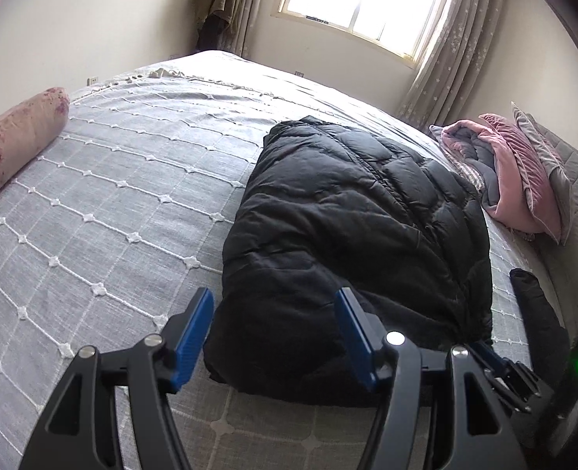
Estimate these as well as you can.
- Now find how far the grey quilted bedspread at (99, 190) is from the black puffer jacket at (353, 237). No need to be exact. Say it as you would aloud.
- three hundred millimetres
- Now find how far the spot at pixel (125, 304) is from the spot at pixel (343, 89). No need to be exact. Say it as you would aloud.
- two thousand five hundred ninety-five millimetres
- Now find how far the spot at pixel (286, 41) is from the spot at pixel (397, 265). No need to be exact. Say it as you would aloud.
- two thousand six hundred twenty-four millimetres
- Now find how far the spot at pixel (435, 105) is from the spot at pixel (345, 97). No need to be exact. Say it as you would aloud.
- one thousand four hundred sixty-one millimetres
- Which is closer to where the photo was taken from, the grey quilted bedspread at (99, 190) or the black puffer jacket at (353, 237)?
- the black puffer jacket
